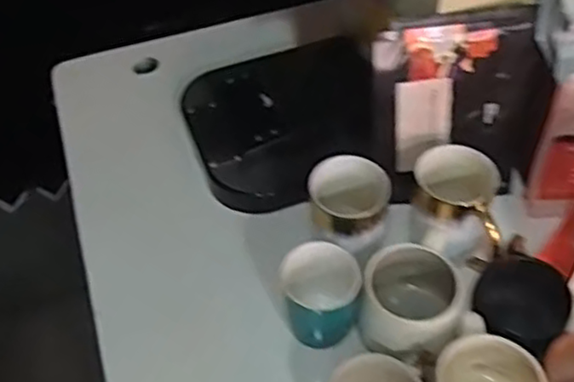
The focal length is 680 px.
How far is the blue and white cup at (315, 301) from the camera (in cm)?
58.5
